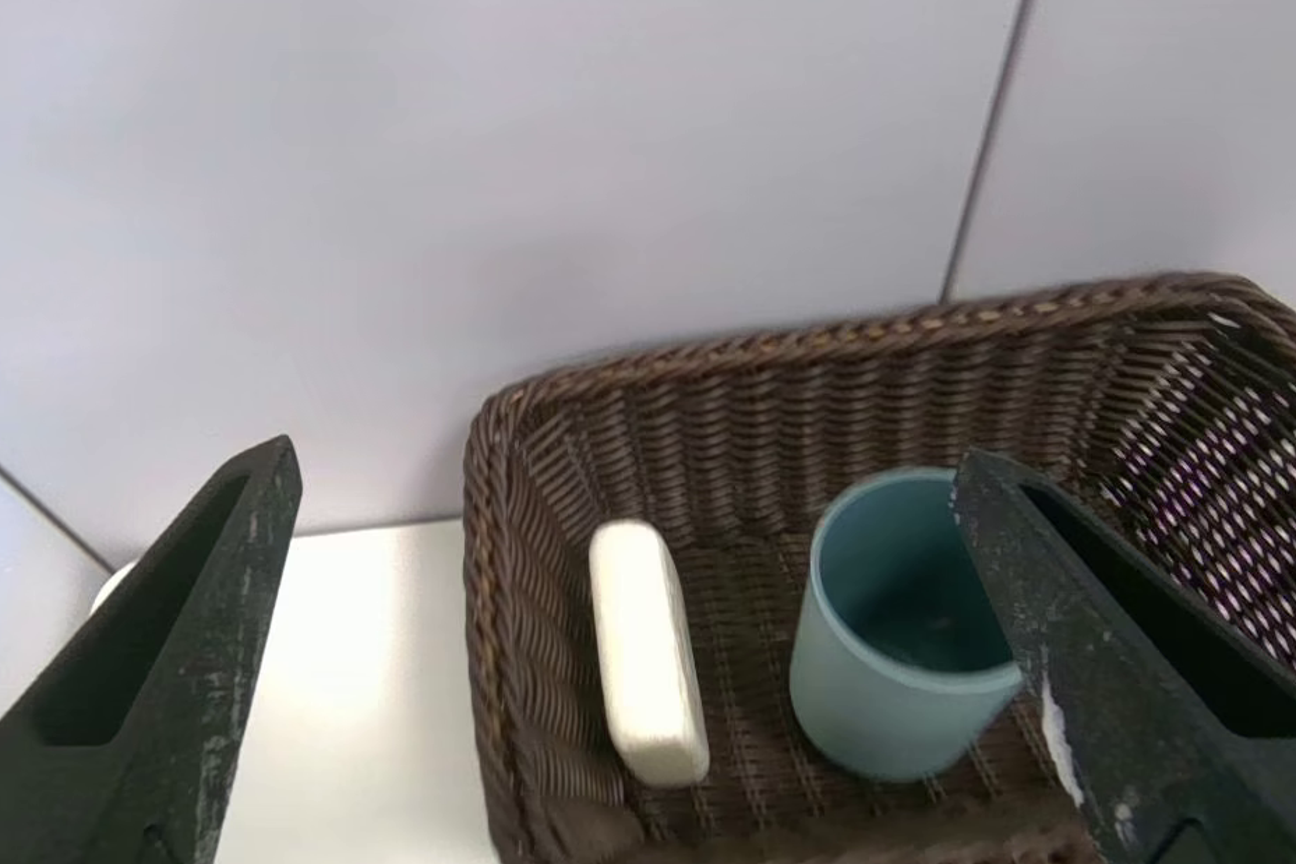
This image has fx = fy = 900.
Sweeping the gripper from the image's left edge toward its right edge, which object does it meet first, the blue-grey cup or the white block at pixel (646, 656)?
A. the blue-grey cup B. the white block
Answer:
B.
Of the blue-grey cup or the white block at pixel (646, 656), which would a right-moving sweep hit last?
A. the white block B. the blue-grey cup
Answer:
B.
